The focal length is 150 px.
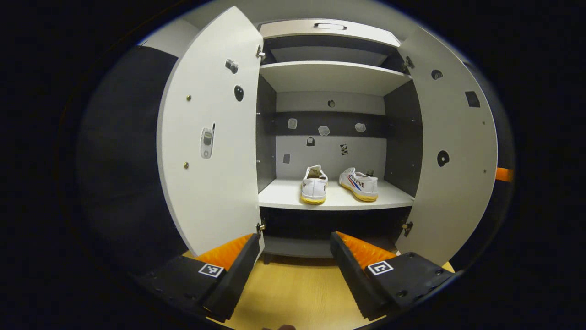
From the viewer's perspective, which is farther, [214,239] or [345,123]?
[345,123]

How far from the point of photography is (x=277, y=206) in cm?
36.4

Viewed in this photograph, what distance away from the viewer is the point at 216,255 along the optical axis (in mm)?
84

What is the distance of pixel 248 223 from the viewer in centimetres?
31.5

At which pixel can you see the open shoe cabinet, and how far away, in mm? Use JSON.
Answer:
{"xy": [334, 78], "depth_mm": 414}

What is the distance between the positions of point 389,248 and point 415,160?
33.0cm

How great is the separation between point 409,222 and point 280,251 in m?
0.405

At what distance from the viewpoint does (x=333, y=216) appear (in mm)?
604

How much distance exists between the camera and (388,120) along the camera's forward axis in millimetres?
499

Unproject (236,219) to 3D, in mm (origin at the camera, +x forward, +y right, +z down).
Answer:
(264, -115, 122)

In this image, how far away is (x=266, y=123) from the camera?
484mm

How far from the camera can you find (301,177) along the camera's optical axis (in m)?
0.634

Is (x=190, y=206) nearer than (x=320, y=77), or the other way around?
(x=190, y=206)

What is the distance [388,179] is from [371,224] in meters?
0.224

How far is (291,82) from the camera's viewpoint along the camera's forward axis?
0.477 meters

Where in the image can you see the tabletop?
(293, 294)

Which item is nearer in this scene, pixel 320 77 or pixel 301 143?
pixel 320 77

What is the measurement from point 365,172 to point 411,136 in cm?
28.6

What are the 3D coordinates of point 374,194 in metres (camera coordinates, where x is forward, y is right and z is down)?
(0.336, 0.216, 0.081)
